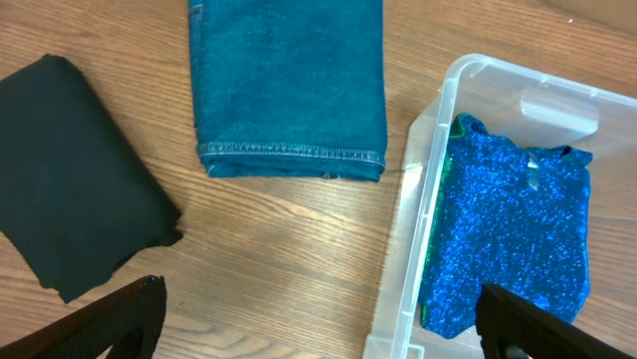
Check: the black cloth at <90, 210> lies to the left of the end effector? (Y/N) Y
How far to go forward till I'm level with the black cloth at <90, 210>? Roughly 20.9 centimeters
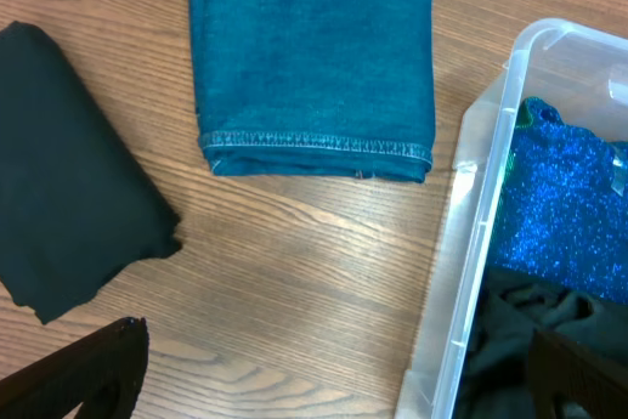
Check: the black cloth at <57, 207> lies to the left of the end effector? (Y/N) Y
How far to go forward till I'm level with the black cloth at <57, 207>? Roughly 22.1 centimeters
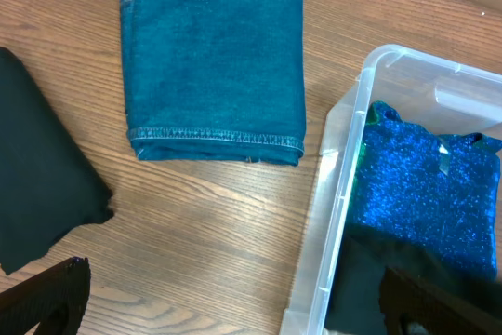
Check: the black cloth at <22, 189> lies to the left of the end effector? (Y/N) Y
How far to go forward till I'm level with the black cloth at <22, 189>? Roughly 21.5 centimeters
